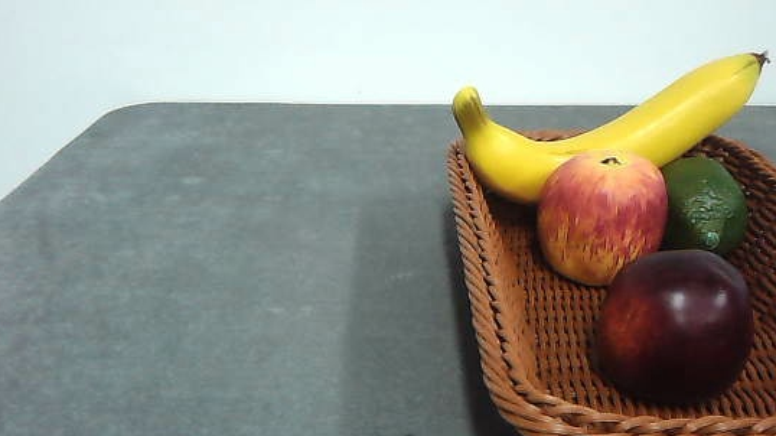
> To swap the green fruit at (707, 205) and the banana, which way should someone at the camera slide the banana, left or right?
Right.
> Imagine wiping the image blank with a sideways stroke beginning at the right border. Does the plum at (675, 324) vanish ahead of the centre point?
Yes.
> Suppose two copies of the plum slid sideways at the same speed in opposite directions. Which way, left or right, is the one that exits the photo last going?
Left.
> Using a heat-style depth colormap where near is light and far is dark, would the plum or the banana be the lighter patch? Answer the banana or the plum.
The plum.
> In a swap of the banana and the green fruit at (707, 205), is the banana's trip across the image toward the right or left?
Right.
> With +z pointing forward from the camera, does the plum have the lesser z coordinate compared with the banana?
Yes.
